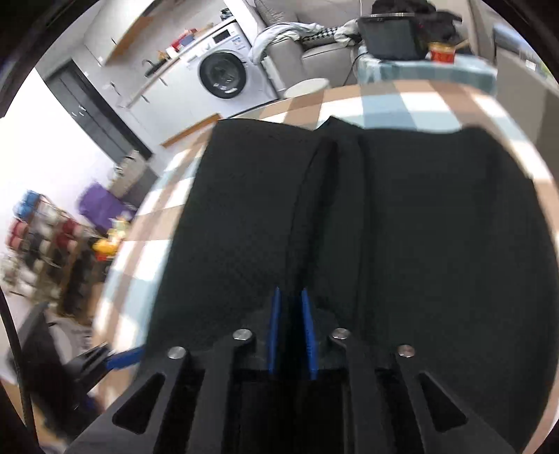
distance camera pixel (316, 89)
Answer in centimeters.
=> 107 cm
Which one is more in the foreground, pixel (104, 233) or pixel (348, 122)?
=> pixel (348, 122)
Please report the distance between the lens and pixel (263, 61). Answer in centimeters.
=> 138 cm
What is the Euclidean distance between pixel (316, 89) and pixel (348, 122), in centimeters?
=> 112 cm
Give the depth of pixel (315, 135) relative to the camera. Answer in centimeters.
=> 22 cm
